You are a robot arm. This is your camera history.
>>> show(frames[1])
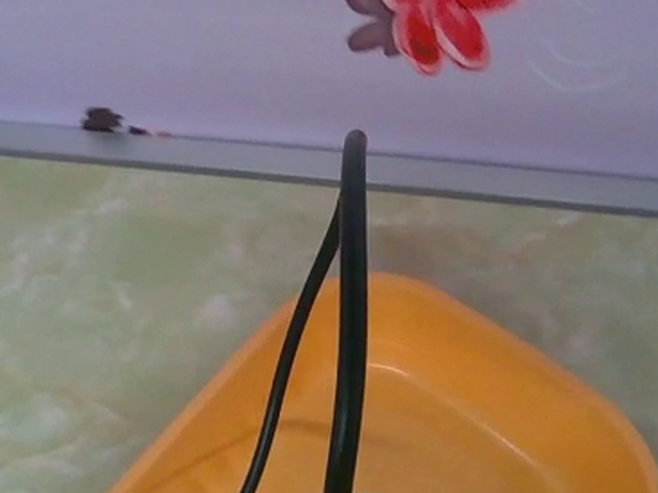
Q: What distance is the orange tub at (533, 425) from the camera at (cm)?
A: 29.1
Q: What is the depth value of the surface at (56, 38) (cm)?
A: 39.0
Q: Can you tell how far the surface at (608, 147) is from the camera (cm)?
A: 39.5
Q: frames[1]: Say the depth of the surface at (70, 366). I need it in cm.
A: 34.4
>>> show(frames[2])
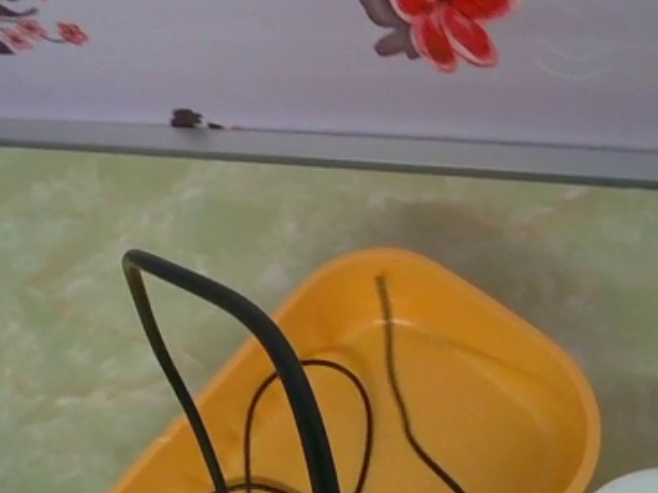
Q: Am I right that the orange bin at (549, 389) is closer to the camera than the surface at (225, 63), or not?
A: Yes.
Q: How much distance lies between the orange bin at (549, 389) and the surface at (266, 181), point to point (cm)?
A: 23.5
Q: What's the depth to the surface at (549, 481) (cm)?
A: 34.3
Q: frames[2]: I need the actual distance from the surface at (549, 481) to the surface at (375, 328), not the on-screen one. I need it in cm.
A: 12.3
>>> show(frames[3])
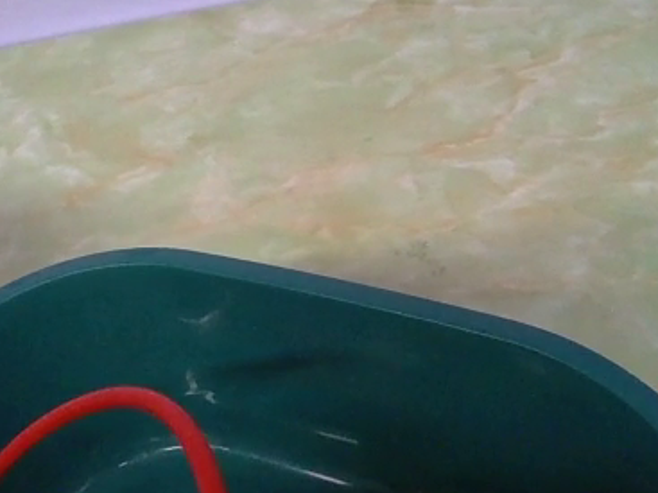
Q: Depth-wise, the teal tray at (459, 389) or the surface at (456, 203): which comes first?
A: teal tray at (459, 389)
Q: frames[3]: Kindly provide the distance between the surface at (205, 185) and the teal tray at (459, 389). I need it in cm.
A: 16.5
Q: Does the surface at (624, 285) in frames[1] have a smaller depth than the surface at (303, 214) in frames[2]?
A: Yes.
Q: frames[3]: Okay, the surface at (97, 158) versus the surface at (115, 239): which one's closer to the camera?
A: surface at (115, 239)
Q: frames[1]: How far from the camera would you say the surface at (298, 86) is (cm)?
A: 39.3
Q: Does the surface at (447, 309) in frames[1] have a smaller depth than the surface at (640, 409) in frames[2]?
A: Yes.
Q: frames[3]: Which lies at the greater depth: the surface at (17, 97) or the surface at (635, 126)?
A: surface at (17, 97)
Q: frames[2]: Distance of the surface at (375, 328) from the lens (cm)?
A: 40.2
